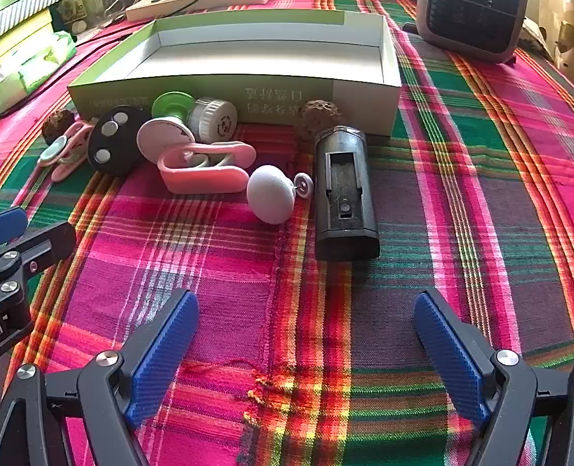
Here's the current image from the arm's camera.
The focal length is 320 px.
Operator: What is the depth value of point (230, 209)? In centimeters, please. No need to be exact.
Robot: Depth: 15 cm.
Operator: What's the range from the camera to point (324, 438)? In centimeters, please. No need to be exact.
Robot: 9 cm.
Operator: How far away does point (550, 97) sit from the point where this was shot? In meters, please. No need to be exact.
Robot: It's 0.22 m away.
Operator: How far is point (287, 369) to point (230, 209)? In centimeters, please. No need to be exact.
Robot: 8 cm
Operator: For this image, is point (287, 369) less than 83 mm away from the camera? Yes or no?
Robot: No.
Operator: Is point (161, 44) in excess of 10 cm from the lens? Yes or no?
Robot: Yes.
